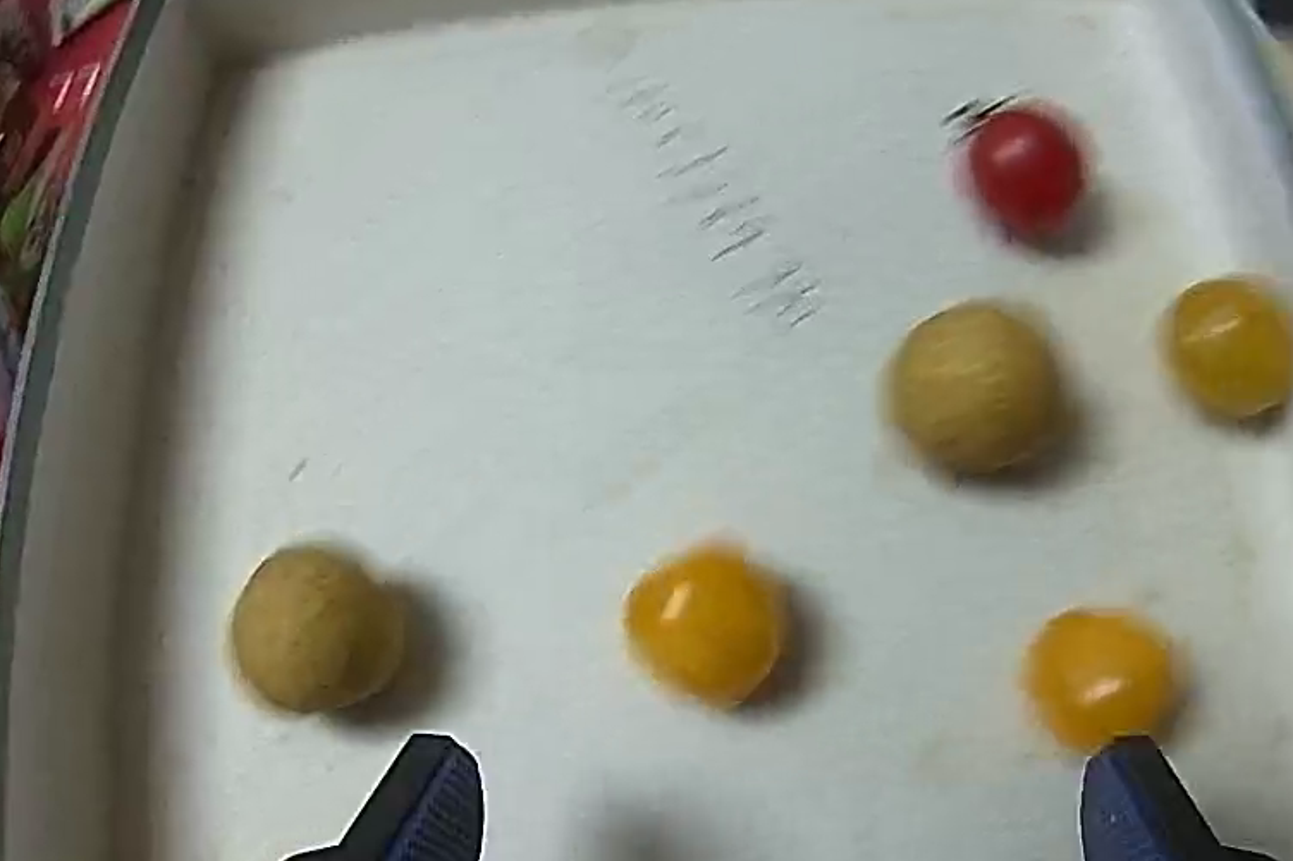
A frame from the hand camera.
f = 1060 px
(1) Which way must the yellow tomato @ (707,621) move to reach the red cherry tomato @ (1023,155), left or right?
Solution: Right.
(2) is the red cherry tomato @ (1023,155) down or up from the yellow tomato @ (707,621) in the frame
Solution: Up.
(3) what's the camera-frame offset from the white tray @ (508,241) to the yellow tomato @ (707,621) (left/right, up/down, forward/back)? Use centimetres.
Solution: Right 3.9cm / down 6.1cm / back 3.9cm.
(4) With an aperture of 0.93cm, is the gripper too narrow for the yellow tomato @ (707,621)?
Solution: Yes.
